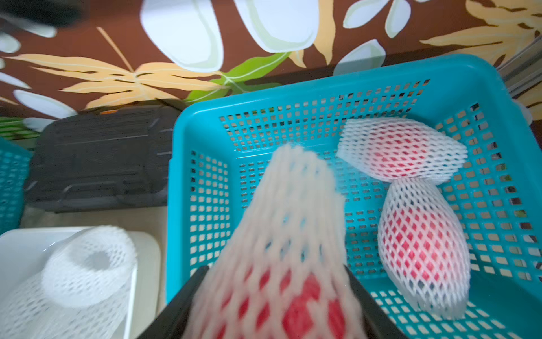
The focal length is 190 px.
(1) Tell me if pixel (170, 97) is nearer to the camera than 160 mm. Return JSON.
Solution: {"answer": false}
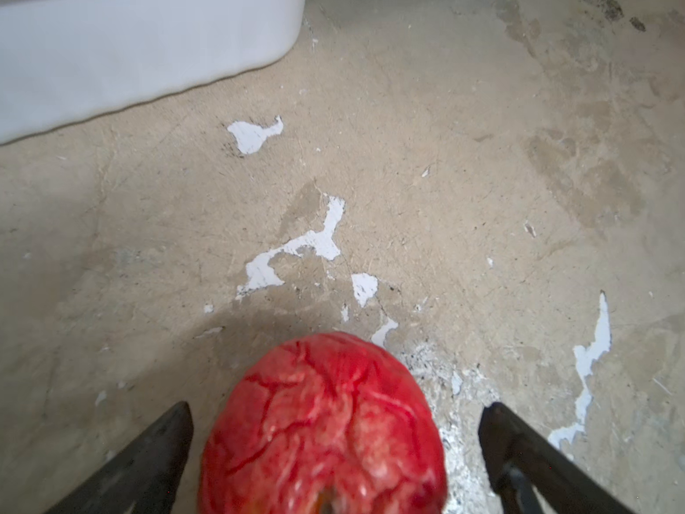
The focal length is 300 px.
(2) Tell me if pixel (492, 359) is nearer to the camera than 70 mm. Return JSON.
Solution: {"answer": false}
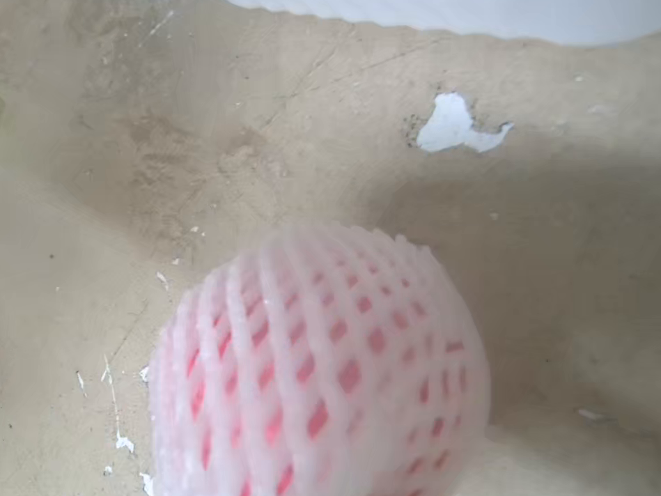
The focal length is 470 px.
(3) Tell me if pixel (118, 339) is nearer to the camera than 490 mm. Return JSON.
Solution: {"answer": true}
